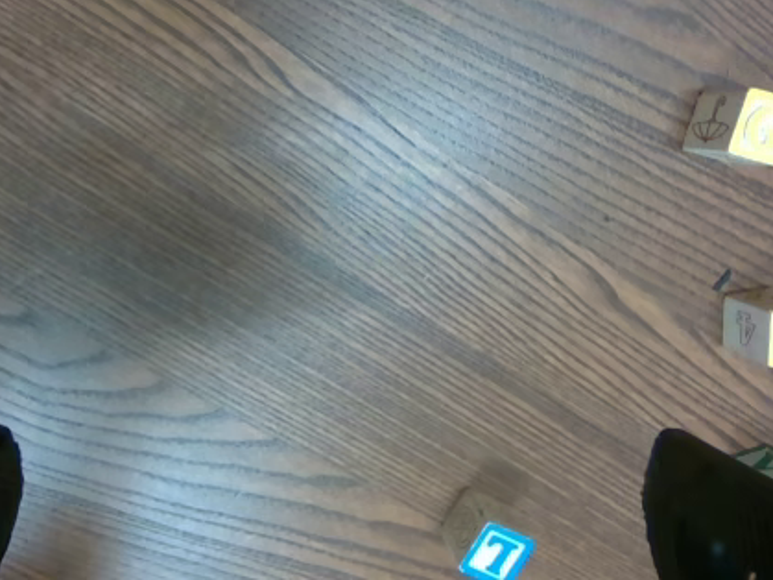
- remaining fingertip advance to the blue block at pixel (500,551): 0.130 metres
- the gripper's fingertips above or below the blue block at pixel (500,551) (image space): above
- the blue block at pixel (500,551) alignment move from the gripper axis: 0.087 metres to the right, then 0.193 metres down
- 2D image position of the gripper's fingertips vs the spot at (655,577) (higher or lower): higher
